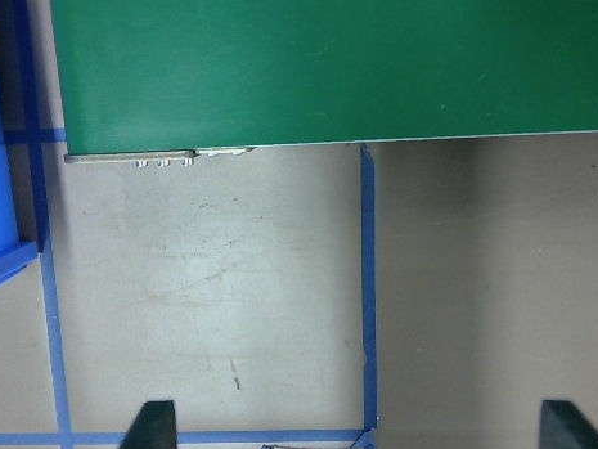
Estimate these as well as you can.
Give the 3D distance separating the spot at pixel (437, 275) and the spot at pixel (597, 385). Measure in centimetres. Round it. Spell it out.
Fifteen centimetres.
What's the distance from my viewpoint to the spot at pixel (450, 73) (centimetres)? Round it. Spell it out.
Thirty-four centimetres.
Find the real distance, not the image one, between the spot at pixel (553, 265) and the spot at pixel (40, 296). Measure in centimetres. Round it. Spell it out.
Thirty-eight centimetres.
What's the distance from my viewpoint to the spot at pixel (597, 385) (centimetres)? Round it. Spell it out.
Forty-five centimetres.
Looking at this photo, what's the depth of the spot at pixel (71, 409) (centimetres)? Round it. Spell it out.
Forty-eight centimetres.
